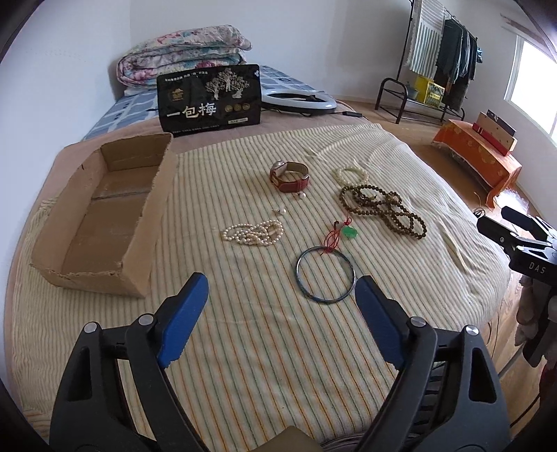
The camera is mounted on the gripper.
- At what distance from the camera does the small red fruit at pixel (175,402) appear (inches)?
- not in this picture
- How much distance separates the camera from the spot at (416,182) (inches)?
- 15 inches
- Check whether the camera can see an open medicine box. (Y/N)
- N
- Do you have the black printed bag in sight? (Y/N)
- Y
- Please verify whether the lens is less than 20 inches from the spot at (146,185). (Y/N)
- Y
